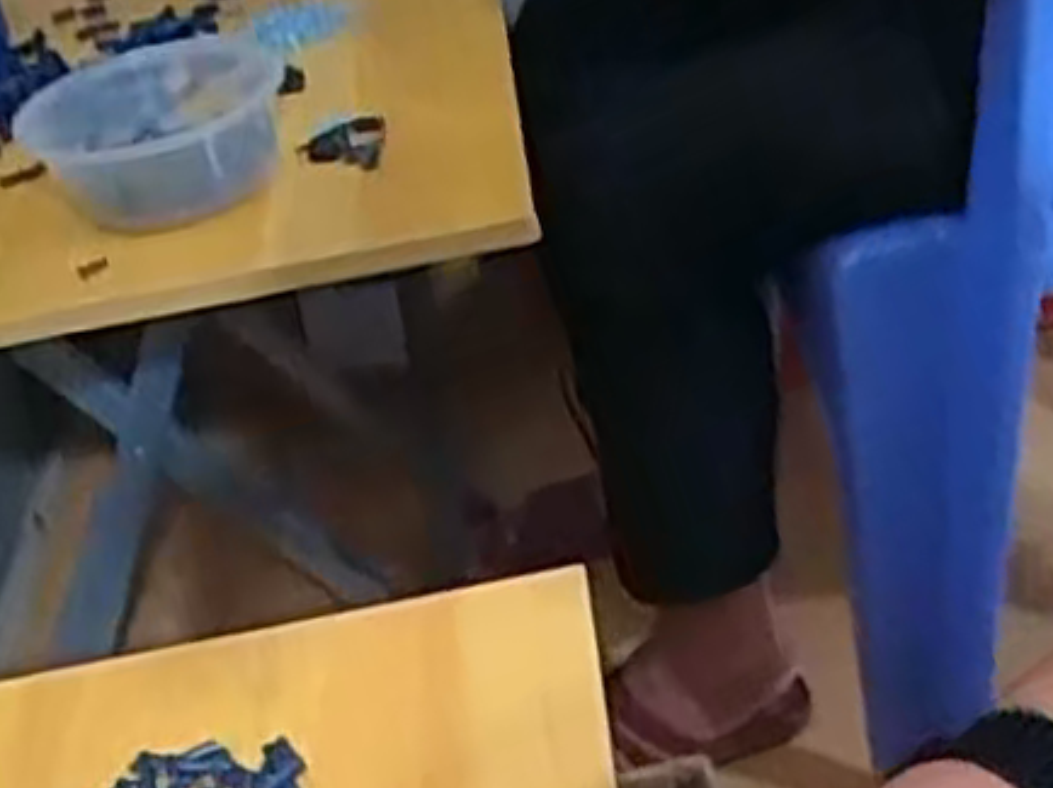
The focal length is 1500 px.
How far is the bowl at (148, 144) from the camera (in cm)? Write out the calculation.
Opposite edges: (12, 136), (281, 82)
Real span: about 15.3 cm
Span in the image = sqrt((281 - 12)^2 + (136 - 82)^2) = 274 px
Depth = focal length * real span / span in the image = 1500 * 15.3 / 274 = 83.8 cm
